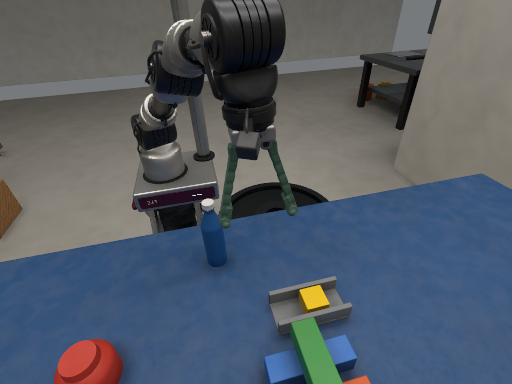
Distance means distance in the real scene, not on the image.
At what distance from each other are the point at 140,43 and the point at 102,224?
6722 mm

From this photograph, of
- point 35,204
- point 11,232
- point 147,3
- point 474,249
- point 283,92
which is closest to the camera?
point 474,249

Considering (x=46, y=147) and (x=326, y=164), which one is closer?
(x=326, y=164)

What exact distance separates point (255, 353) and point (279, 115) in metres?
4.328

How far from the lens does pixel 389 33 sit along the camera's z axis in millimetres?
8752

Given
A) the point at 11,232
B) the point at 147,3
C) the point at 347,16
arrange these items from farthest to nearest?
1. the point at 347,16
2. the point at 147,3
3. the point at 11,232

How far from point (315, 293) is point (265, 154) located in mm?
2875

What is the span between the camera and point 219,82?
1.006 feet

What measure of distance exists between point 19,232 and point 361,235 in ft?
9.431

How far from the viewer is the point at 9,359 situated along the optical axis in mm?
611

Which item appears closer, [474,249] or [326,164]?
[474,249]

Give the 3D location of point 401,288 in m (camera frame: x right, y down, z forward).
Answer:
(0.385, 0.255, 0.721)

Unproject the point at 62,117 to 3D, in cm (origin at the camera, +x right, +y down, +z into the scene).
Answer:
(-349.1, -134.4, 491.8)

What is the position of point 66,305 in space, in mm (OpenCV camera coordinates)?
(-498, 298, 717)

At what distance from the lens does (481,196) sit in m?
1.030

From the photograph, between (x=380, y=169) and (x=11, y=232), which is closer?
(x=11, y=232)

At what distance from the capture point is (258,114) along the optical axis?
0.321m

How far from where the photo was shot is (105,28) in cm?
698.1

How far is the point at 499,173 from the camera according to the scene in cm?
195.6

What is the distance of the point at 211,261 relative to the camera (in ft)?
2.581

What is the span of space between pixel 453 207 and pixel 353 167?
2185 mm

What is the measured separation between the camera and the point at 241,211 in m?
2.515

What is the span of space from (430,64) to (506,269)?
2230mm
